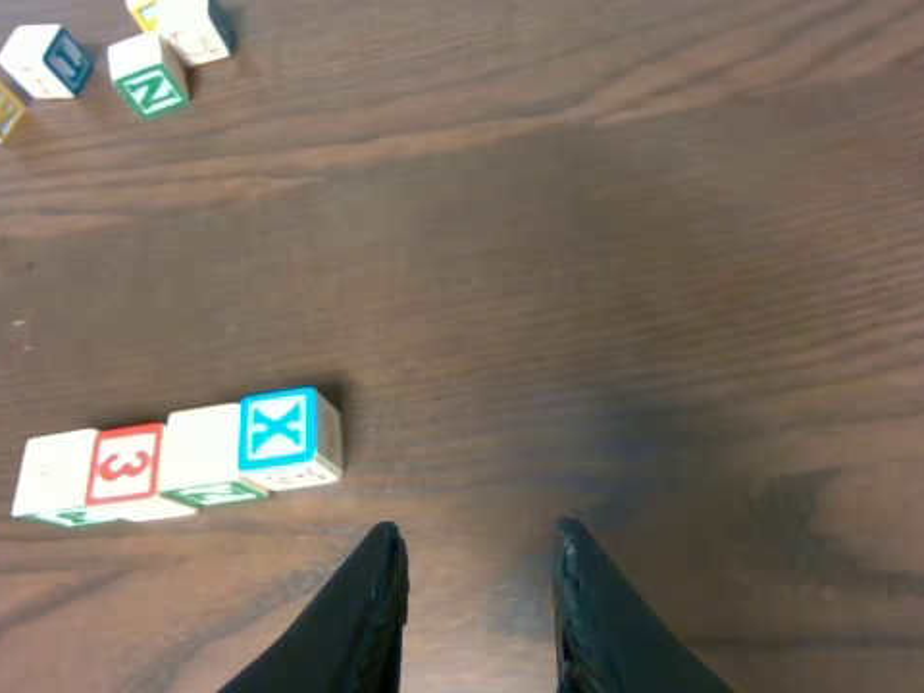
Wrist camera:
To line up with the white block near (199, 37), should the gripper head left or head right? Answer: left
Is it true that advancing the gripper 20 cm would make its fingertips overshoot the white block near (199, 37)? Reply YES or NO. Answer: NO
